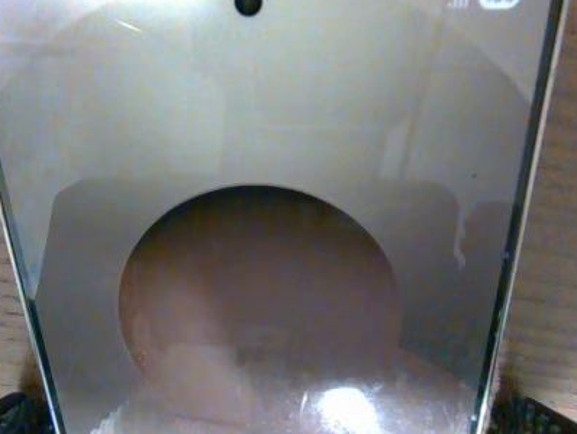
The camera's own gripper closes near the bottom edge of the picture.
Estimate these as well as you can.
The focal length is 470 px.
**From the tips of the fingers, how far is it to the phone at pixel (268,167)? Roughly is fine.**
Close to 0.05 meters.

